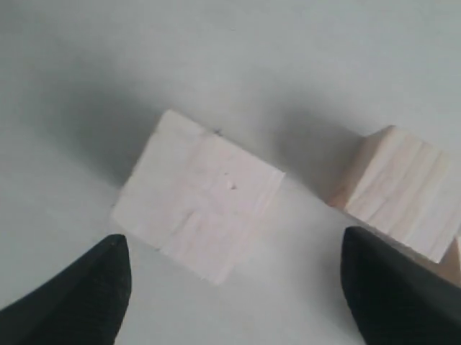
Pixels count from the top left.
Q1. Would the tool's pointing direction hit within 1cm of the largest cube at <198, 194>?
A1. No.

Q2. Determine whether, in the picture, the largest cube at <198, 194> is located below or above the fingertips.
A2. Above.

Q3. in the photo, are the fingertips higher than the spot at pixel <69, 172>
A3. No.

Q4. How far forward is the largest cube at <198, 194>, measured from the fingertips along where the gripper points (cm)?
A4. 8.8cm.

